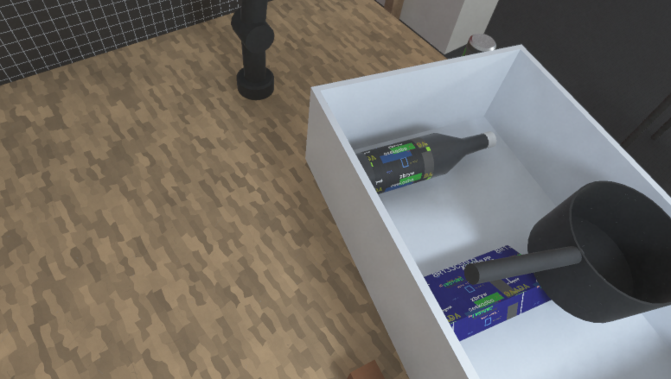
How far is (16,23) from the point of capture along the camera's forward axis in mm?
751

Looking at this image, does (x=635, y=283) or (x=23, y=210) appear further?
(x=23, y=210)

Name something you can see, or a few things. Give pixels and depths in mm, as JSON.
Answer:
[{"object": "bottle", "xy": [418, 159], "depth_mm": 713}, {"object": "pot", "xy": [612, 246], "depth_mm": 646}, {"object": "block", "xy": [366, 378], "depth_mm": 551}]

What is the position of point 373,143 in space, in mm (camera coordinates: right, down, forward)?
(71, -86, 811)

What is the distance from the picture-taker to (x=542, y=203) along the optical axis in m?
0.777

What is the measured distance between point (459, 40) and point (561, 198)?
1.681 m

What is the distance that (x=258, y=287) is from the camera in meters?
0.639

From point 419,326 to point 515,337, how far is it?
213 mm

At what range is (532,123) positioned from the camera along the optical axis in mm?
776

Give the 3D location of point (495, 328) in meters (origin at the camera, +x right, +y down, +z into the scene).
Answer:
(0.234, 0.204, 0.635)

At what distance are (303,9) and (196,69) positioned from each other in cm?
32.3

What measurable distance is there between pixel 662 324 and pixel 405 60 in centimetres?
68.1

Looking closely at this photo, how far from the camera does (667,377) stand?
24.40 inches

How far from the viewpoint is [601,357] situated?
626 mm

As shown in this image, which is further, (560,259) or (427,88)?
(427,88)

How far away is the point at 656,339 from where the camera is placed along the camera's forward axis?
0.651m

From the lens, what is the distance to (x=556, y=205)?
30.50 inches

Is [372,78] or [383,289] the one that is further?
[372,78]
